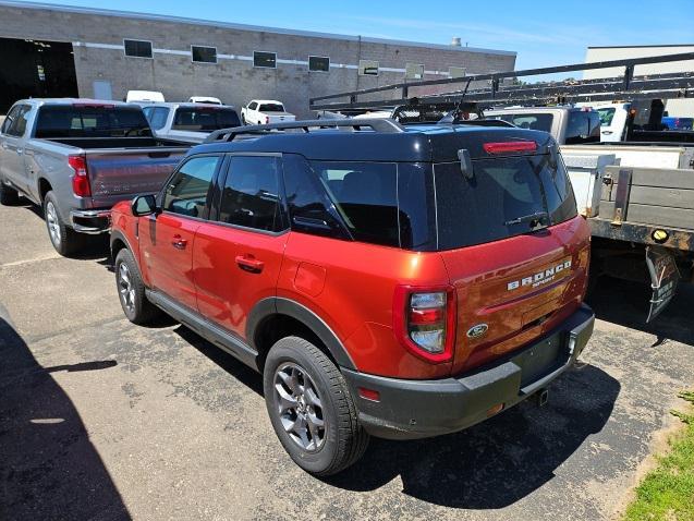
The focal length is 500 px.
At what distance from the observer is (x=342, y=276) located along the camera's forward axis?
2.42 metres

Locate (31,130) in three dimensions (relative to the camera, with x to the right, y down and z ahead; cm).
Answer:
(-466, -192, 740)

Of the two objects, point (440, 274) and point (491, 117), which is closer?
point (440, 274)

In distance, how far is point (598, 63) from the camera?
23.4 feet

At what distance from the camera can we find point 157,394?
374 cm

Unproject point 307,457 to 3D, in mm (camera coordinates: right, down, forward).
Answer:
(-223, 1122, 2860)

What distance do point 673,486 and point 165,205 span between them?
3957 millimetres

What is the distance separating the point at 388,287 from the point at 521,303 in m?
0.79

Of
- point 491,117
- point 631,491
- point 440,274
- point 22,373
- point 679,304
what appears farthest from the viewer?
point 491,117

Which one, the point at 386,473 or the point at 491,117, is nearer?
the point at 386,473

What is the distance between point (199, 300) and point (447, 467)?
6.70 ft

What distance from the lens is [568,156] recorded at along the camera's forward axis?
4662 mm

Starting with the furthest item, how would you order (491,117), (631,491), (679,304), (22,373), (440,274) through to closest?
(491,117) > (679,304) > (22,373) > (631,491) > (440,274)

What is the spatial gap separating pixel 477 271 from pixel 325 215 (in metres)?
0.84

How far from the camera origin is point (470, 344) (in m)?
2.35

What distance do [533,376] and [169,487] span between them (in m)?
2.11

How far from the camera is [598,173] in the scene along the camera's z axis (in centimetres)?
453

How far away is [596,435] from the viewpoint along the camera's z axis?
3307 millimetres

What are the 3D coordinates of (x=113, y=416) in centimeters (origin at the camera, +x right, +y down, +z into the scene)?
(-159, 107, 343)

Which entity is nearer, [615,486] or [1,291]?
[615,486]

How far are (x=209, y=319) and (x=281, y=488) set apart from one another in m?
1.35

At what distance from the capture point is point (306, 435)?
115 inches

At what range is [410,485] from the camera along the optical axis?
2.85 metres
